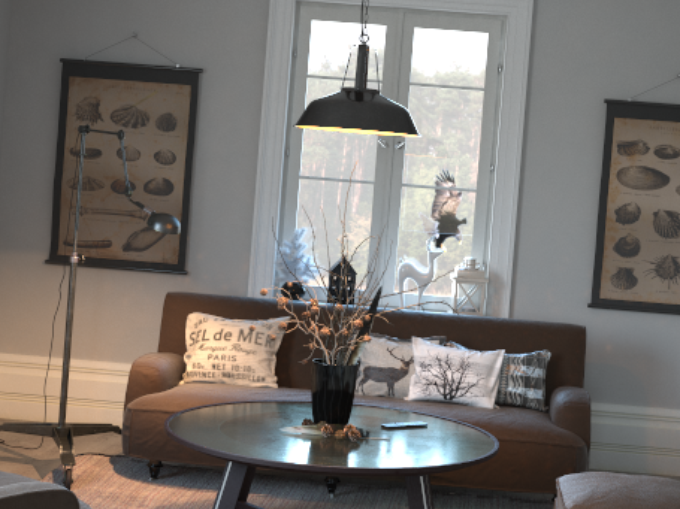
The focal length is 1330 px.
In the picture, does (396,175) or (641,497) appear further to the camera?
(396,175)

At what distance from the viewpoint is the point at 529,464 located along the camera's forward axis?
5905mm

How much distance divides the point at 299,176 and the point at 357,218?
396mm

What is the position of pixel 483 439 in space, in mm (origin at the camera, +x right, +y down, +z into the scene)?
(570, 733, 5259)

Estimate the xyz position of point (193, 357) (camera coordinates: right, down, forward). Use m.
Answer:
(-0.71, 0.50, 6.56)

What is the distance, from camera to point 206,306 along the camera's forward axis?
6786 millimetres

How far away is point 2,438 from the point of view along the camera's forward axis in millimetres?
7014

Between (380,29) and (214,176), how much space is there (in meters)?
1.22

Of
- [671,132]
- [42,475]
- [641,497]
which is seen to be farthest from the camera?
[671,132]

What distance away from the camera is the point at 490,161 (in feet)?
23.8

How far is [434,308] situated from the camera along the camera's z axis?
7.30 metres

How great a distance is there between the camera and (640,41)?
7.06 metres

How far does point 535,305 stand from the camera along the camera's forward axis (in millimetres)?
7201

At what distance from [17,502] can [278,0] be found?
4.10 meters

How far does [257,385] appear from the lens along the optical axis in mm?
6500

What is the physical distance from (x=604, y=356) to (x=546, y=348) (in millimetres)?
723

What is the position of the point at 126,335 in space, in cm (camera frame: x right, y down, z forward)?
(-117, 44, 746)

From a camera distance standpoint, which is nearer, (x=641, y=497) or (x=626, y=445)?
(x=641, y=497)

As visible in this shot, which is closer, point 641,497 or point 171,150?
point 641,497

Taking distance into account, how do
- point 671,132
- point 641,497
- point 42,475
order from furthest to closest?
1. point 671,132
2. point 42,475
3. point 641,497

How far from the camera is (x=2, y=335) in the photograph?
7537 millimetres

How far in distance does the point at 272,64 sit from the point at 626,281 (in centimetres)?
227

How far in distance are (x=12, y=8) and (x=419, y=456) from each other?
3.92 metres
